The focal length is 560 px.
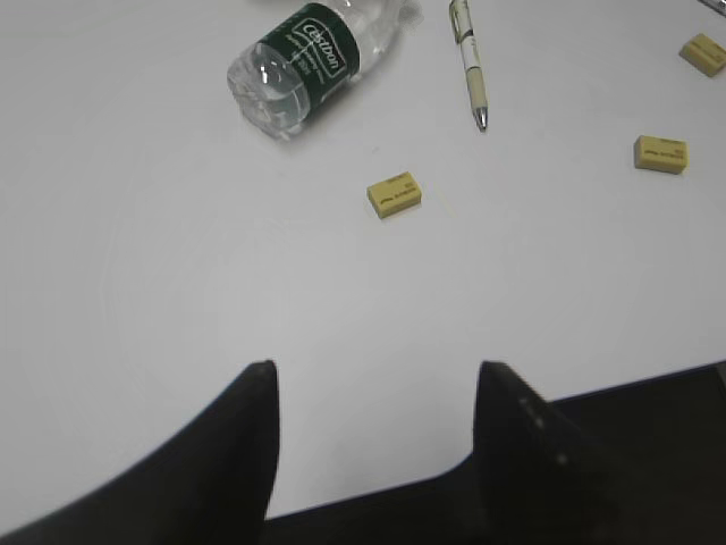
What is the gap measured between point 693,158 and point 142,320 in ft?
1.289

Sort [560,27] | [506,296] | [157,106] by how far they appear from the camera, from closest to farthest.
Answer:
[506,296]
[157,106]
[560,27]

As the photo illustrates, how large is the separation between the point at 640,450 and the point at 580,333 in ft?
0.233

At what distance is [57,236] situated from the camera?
1.198ft

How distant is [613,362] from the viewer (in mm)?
337

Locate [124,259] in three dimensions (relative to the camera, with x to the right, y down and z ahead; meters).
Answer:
(-0.153, 0.005, 0.359)

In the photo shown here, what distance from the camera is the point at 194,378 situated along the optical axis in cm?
32.6

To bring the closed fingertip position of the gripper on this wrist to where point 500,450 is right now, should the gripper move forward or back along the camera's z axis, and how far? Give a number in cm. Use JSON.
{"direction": "back", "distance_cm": 2.0}

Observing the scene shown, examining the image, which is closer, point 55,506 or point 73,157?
point 55,506

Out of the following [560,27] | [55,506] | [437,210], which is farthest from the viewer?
[560,27]

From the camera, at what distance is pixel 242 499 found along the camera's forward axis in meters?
0.092

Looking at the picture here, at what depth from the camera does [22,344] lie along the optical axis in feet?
1.092

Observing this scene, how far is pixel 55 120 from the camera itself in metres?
0.407

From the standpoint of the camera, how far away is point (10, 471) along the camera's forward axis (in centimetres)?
30.2

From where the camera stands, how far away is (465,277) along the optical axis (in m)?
0.360

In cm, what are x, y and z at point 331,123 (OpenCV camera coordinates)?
(-2.3, -9.5, 41.3)

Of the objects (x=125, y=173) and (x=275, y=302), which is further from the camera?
(x=125, y=173)

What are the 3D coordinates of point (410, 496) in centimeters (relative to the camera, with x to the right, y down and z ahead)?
(2.5, 13.1, 30.1)

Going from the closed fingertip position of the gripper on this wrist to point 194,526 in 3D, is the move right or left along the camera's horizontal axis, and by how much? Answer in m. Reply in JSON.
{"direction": "left", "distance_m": 0.023}

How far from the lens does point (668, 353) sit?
340 mm

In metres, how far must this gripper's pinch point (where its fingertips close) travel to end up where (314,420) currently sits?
0.209

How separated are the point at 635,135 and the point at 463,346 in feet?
0.700

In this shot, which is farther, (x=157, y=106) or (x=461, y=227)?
(x=157, y=106)

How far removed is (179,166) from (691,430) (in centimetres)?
36.1

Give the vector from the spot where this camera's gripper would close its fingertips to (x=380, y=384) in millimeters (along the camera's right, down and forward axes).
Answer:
(7, 42, 208)

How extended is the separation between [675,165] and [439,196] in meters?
0.165

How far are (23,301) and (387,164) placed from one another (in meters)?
0.249
